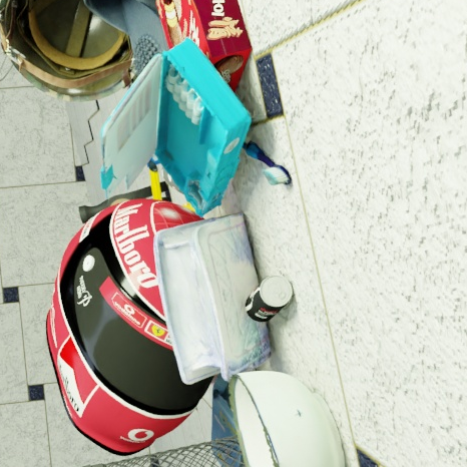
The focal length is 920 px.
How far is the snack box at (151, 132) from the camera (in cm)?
129.1
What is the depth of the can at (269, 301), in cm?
86.7
